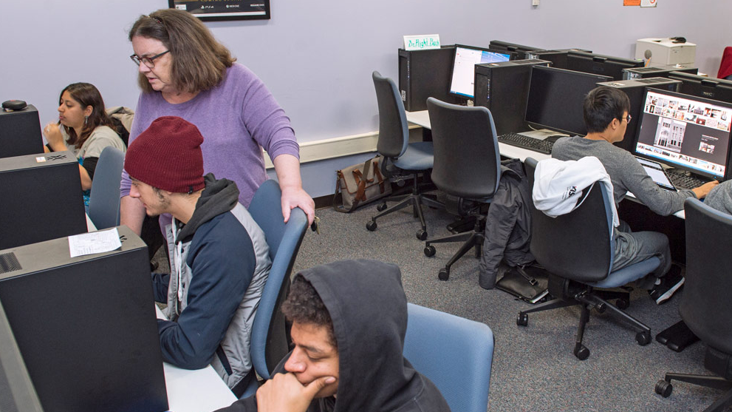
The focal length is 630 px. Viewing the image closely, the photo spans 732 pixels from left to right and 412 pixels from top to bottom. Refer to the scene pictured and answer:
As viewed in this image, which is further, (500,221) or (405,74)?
(405,74)

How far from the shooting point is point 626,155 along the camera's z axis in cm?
245

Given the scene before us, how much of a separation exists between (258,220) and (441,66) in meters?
2.75

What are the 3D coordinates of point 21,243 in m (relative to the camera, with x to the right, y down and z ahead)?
(-0.85, 0.09, 1.54)

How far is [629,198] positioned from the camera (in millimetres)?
2609

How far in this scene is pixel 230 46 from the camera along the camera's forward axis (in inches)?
146

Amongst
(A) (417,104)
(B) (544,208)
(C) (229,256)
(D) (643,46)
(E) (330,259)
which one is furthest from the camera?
(D) (643,46)

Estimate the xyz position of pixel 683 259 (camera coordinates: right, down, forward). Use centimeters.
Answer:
(160, 27, 317)

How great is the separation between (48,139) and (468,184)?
6.43ft

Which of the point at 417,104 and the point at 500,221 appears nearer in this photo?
the point at 500,221

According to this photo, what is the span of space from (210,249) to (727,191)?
179 cm

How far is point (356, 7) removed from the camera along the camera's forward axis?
402cm

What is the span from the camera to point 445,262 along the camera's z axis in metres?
3.42

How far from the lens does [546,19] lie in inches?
190

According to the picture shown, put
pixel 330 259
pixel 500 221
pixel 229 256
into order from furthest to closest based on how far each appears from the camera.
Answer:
pixel 330 259 > pixel 500 221 > pixel 229 256

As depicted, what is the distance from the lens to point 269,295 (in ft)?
4.80

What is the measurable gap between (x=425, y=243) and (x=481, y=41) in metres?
1.78

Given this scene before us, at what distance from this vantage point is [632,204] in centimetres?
329

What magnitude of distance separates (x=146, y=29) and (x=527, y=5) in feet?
11.8

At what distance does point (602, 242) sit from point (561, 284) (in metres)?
0.35

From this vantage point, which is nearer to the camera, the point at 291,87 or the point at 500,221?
the point at 500,221

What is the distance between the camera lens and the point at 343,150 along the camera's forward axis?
4.27m

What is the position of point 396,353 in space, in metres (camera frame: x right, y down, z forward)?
(0.05, 0.22, 0.95)
